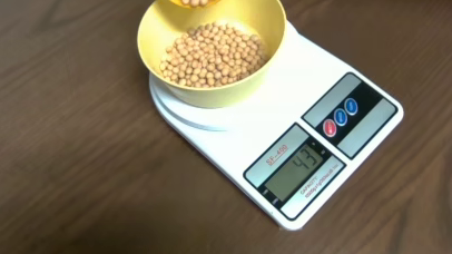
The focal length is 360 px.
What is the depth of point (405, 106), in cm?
32.8
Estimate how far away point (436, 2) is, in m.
0.379
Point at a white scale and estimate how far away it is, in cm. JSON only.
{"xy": [287, 142], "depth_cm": 30.3}
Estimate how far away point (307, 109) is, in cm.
31.3
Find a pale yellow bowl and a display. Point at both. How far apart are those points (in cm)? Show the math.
Pale yellow bowl: pixel (253, 9), depth ≈ 31.4 cm
Display: pixel (304, 162), depth ≈ 29.6 cm
Gap across the image ≈ 13.8 cm
Depth gap = 31.4 - 29.6 = 1.8 cm
Total distance = sqrt(gap across the image^2 + depth gap^2) = sqrt(13.8^2 + 1.8^2) = 13.9 cm
